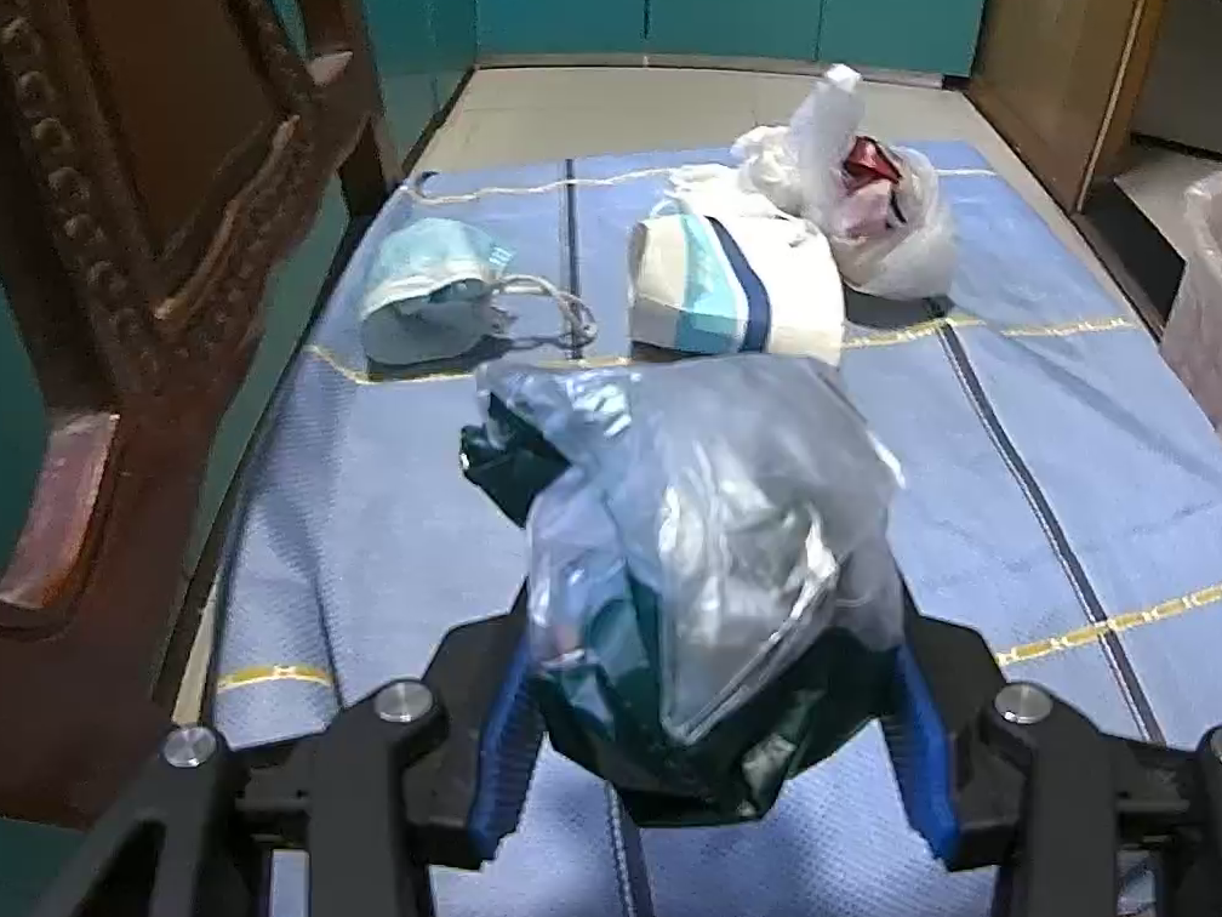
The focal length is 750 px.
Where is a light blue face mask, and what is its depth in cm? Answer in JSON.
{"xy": [439, 277], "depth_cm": 28.8}
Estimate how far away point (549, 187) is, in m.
0.423
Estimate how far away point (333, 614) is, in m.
0.217
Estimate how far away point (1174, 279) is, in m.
1.211
